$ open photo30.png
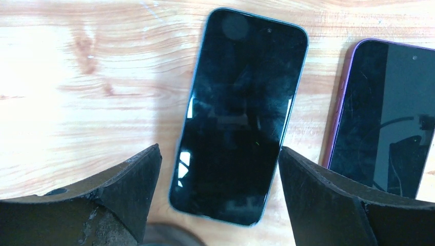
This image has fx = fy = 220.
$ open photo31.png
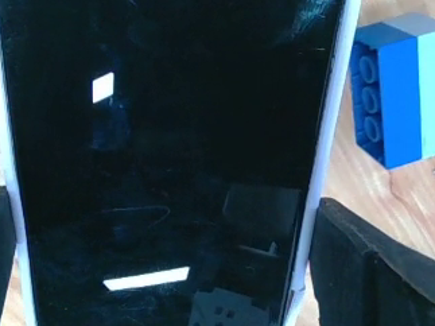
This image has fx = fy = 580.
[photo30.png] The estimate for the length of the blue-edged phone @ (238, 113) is 15 cm.
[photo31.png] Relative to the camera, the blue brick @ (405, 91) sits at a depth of 27 cm.
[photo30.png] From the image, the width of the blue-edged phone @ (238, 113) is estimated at 7 cm.
